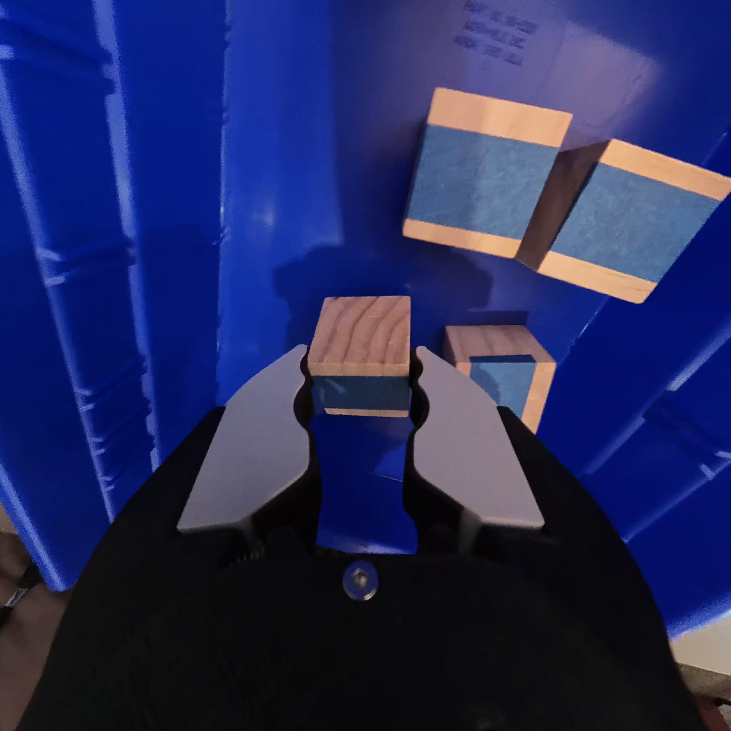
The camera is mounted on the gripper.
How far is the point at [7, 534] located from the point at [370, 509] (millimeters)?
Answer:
414
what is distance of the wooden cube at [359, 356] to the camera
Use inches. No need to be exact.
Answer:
5
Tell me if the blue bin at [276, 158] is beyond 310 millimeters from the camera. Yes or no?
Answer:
no
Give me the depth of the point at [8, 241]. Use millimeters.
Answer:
72
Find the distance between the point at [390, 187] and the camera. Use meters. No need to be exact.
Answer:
0.13
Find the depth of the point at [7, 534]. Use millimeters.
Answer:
326
